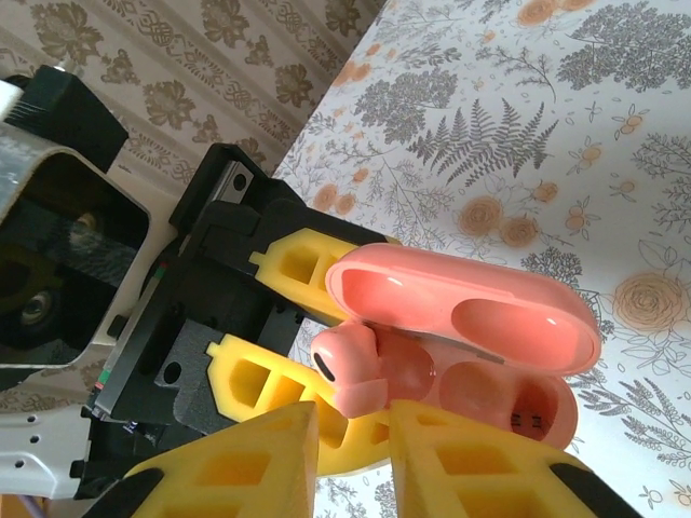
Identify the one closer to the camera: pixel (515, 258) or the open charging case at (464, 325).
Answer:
the open charging case at (464, 325)
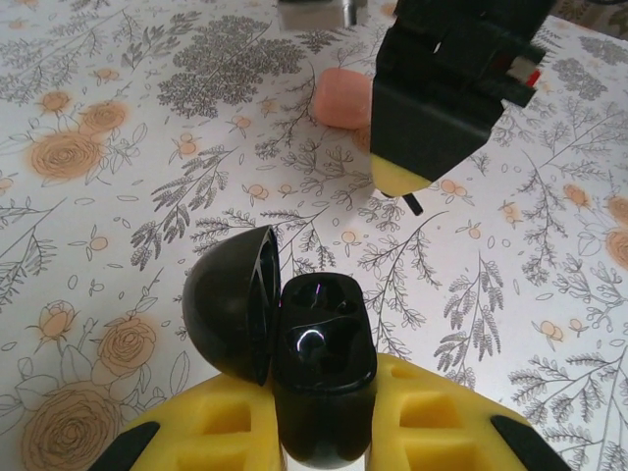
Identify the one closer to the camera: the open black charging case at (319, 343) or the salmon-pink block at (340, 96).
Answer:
the open black charging case
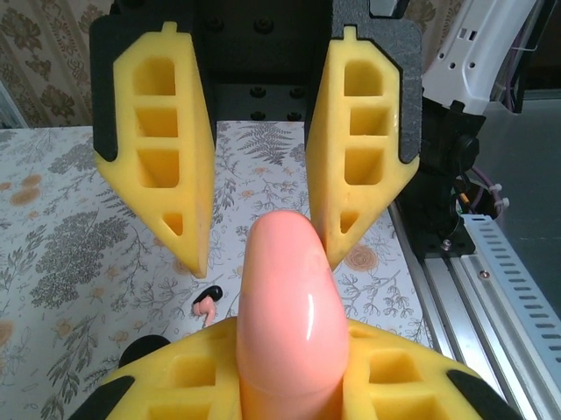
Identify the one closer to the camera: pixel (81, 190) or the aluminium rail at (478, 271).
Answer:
the aluminium rail at (478, 271)
